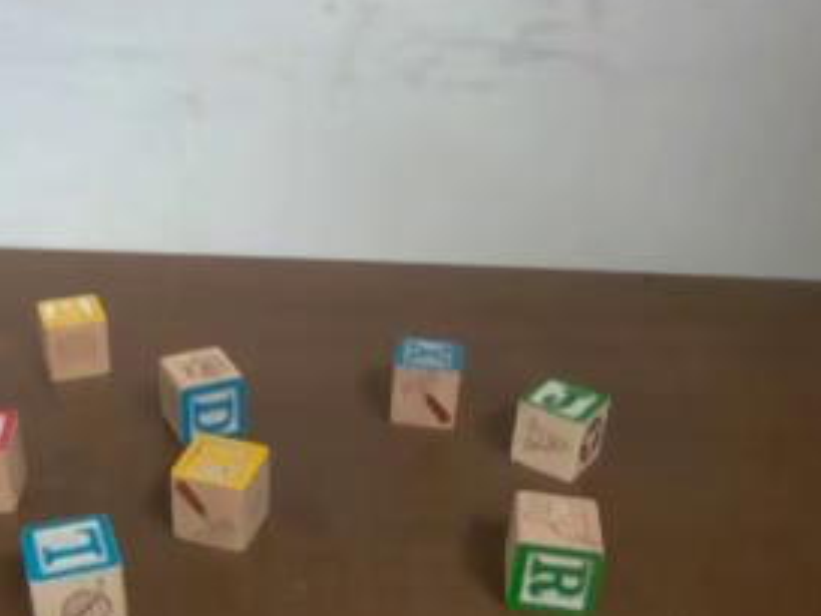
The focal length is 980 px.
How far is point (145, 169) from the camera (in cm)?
60.1
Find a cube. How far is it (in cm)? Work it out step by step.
Position in the image: (70, 548)
Endpoints: (31, 588), (120, 572)
Apparent size = √((120 - 31)² + (588 - 572)²) = 90 px
True size ≈ 2.9 cm
Distance from the camera = focal length × true size / apparent size = 980 × 2.9 / 90 = 31.6 cm
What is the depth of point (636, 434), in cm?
45.9
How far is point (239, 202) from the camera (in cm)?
60.8
